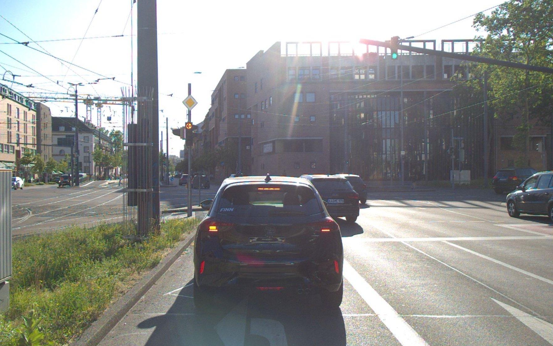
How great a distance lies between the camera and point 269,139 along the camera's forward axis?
260ft

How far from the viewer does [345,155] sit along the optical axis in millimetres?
66730

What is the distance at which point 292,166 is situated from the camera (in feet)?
245

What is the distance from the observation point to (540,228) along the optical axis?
14.1 m

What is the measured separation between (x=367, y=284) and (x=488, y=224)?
9.48 meters

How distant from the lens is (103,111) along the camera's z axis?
39.3 meters

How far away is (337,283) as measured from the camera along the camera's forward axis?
5.35 metres

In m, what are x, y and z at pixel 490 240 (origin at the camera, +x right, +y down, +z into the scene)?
(4.97, 1.48, 11.68)

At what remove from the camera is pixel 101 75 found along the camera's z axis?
66.8ft

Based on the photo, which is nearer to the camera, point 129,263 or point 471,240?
point 129,263

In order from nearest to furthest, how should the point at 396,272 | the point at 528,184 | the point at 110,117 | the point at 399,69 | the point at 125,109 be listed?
the point at 396,272
the point at 125,109
the point at 528,184
the point at 110,117
the point at 399,69

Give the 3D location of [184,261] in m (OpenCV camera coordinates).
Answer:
(-1.57, 1.44, 8.60)

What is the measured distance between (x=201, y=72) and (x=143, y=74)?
1843 centimetres

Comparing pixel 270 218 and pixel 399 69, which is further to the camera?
pixel 399 69

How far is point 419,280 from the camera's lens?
7350mm

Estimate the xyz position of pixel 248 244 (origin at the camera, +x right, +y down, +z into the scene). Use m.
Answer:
(-0.30, 0.72, 5.31)

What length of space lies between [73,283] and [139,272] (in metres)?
1.13

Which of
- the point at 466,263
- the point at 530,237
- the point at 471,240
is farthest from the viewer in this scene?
the point at 530,237

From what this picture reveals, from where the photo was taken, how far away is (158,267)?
743 cm

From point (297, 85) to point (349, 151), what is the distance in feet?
47.4

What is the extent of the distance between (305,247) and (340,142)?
69.9 meters

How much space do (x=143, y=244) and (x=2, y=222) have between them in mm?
4762
